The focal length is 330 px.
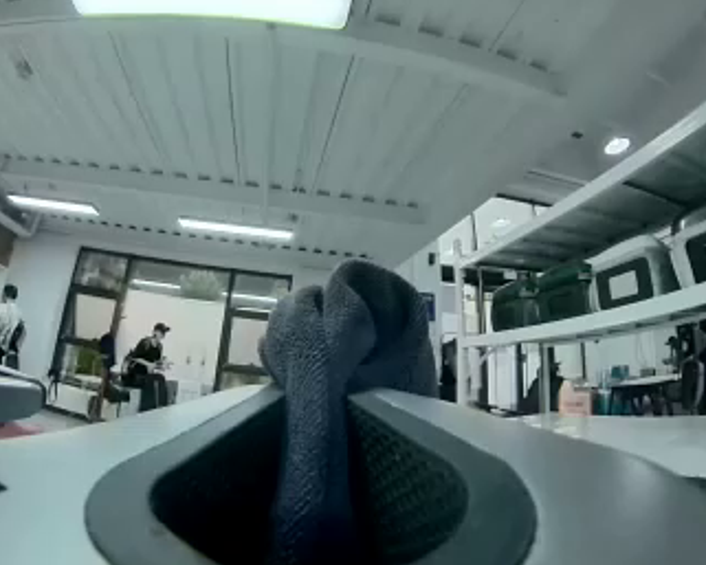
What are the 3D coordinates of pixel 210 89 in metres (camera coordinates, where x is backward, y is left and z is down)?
(-1.817, 0.928, -1.254)

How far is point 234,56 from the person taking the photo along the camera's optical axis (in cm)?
156.8

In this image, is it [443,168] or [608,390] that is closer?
[443,168]

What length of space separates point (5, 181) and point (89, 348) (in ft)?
8.579

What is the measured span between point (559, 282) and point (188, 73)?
7.677 feet

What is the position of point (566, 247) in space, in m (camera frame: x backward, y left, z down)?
(-1.585, -1.098, -0.150)

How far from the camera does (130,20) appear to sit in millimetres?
1069

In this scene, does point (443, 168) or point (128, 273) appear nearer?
point (443, 168)

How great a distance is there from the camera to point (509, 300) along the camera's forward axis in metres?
1.614

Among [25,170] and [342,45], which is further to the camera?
[25,170]

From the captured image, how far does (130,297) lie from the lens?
435.9 cm

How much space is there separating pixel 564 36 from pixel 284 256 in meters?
4.340

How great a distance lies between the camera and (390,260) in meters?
4.646

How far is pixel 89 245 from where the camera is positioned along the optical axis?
13.783ft

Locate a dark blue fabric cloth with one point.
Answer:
(346, 322)

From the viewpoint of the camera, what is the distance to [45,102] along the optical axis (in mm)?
1730

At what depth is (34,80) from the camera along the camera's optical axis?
1497 millimetres

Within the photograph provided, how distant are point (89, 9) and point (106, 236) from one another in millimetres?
4422
